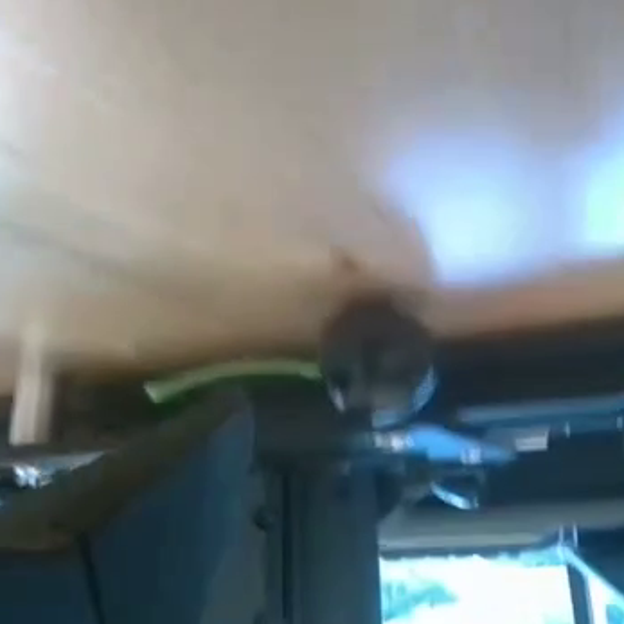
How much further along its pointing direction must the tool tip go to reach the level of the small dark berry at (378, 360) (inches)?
roughly 0.3 inches
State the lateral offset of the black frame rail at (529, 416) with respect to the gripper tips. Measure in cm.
right by 2.5 centimetres
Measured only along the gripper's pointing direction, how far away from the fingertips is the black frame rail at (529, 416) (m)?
roughly 0.034 metres
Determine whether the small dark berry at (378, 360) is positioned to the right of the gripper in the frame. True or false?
false
